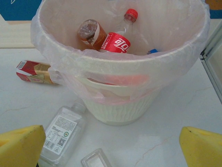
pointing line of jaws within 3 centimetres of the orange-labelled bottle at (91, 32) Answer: no
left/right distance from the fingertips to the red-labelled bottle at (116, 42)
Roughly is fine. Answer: right 1 centimetre
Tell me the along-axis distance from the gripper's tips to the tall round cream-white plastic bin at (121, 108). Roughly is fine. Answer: 16 centimetres
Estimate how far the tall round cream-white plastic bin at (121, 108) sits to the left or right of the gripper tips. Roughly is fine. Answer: right 2 centimetres
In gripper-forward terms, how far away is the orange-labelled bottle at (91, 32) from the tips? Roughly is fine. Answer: 27 centimetres
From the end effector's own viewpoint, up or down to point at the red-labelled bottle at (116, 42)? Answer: up
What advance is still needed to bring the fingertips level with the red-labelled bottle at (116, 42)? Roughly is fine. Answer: 24 centimetres
